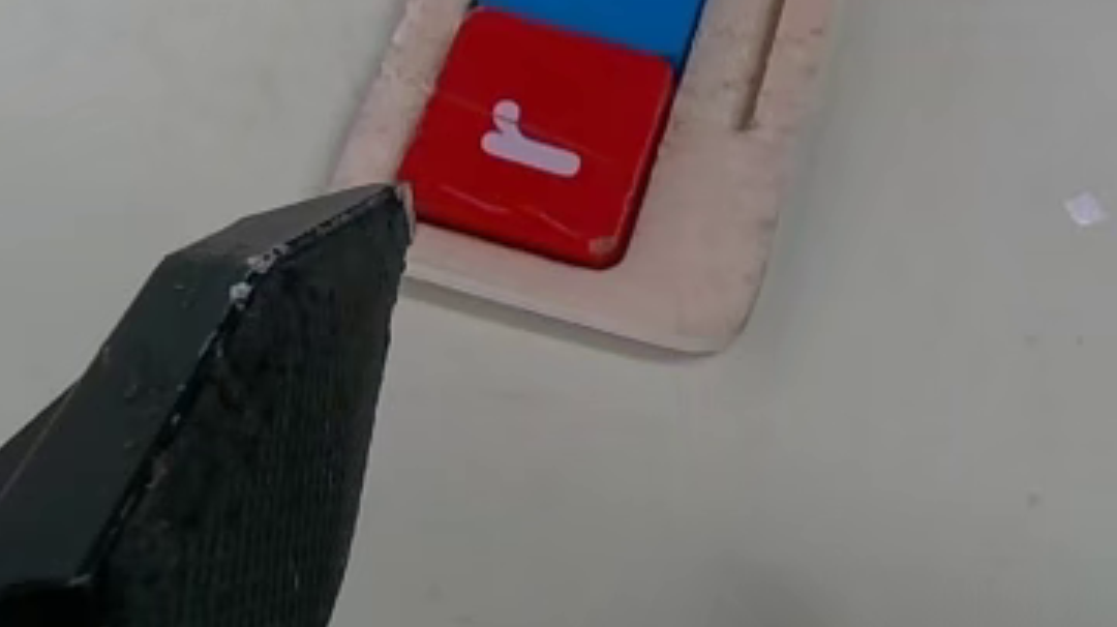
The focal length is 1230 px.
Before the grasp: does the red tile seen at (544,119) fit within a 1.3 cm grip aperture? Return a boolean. False
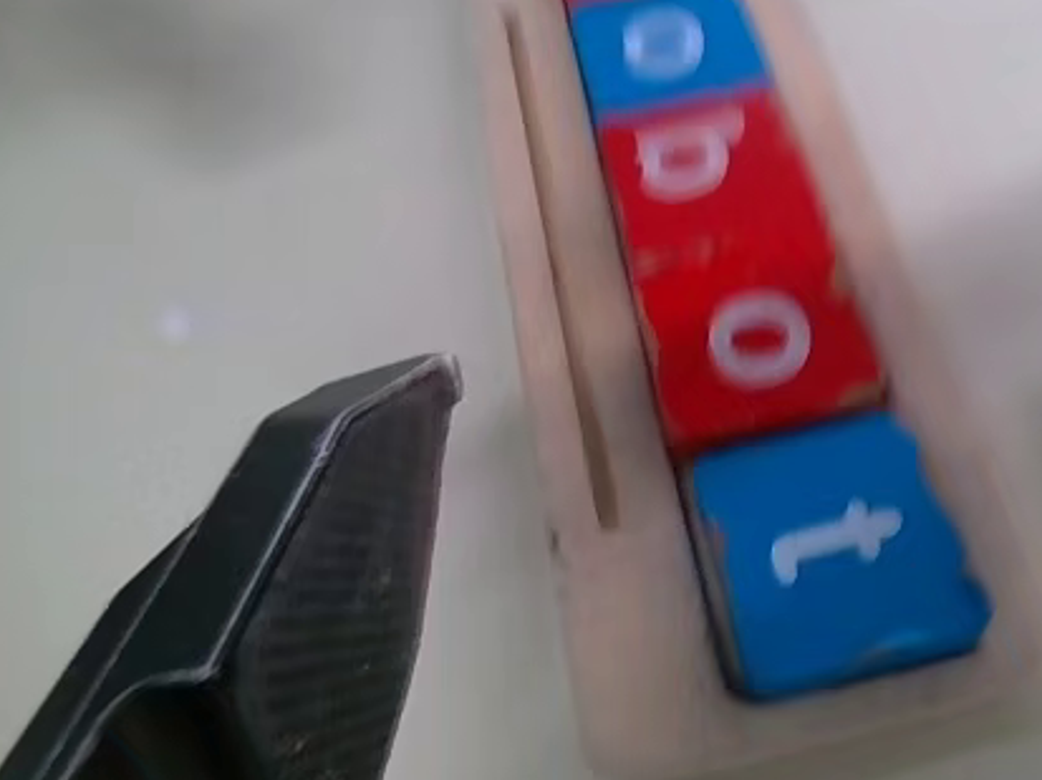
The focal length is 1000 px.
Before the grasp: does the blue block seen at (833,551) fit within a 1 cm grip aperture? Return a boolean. False
